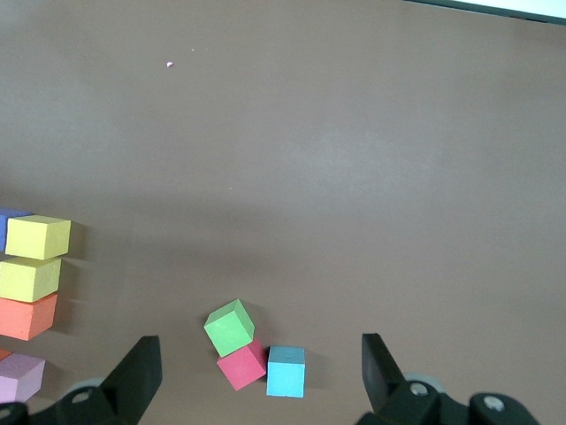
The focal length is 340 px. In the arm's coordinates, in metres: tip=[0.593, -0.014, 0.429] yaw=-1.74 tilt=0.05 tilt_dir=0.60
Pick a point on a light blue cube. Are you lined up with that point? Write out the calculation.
Light blue cube: pixel (286, 363)
Going straight down, the gripper lands at: (285, 228)
Gap right in the image ≈ 0.000 m
Gap up in the image ≈ -0.220 m
Image right, in the arm's axes = (cos(yaw), sin(yaw)) = (cos(-1.74), sin(-1.74)) = (-0.168, -0.986)
Image up, in the arm's axes = (-sin(yaw), cos(yaw)) = (0.986, -0.168)
Move = gap right · image right + gap up · image up = 0.000 · (-0.168, -0.986) + (-0.220) · (0.986, -0.168) = (-0.217, 0.037) m
Goal = tip + move = (0.593, -0.014) + (-0.217, 0.037) = (0.376, 0.023) m
Distance to move = √((-0.217)² + 0.037²) = 0.220 m
Lined up (within 0.02 m)? 0.220 ≥ 0.02, so no
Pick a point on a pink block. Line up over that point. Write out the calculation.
Pink block: pixel (242, 367)
Going straight down, the gripper lands at: (285, 228)
Gap right in the image ≈ -0.072 m
Gap up in the image ≈ -0.222 m
Image right, in the arm's axes = (cos(yaw), sin(yaw)) = (cos(-1.74), sin(-1.74)) = (-0.168, -0.986)
Image up, in the arm's axes = (-sin(yaw), cos(yaw)) = (0.986, -0.168)
Move = gap right · image right + gap up · image up = -0.072 · (-0.168, -0.986) + (-0.222) · (0.986, -0.168) = (-0.207, 0.108) m
Goal = tip + move = (0.593, -0.014) + (-0.207, 0.108) = (0.386, 0.094) m
Distance to move = √((-0.207)² + 0.108²) = 0.233 m
Already lined up (within 0.02 m)? 0.233 ≥ 0.02, so no
